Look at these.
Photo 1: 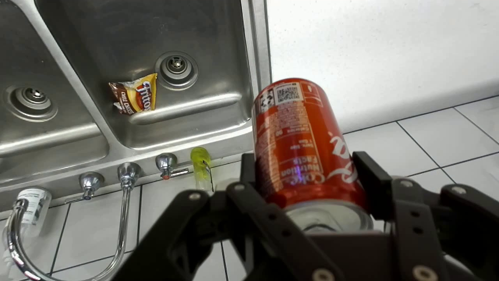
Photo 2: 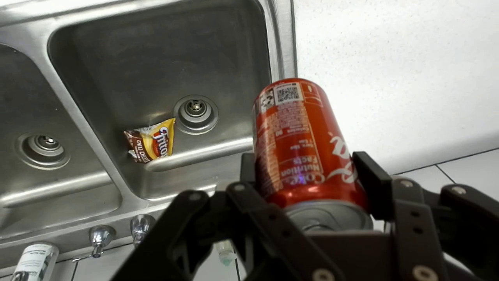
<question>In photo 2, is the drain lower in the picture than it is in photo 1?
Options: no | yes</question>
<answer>yes</answer>
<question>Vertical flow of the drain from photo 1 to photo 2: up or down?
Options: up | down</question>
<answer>down</answer>
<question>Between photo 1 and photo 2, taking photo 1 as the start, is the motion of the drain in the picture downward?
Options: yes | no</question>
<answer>yes</answer>
